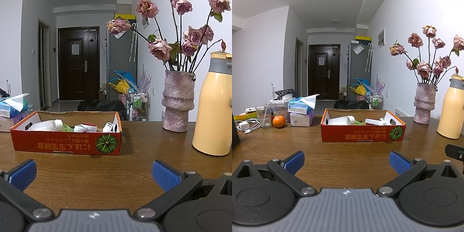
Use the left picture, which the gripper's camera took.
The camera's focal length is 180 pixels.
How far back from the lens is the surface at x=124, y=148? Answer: 0.54m
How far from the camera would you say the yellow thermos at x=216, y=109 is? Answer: 0.46m
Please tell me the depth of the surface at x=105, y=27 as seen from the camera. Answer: 4.43m
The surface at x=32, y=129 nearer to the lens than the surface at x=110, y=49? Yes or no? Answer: yes
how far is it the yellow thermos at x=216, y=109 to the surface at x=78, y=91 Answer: 4.65m
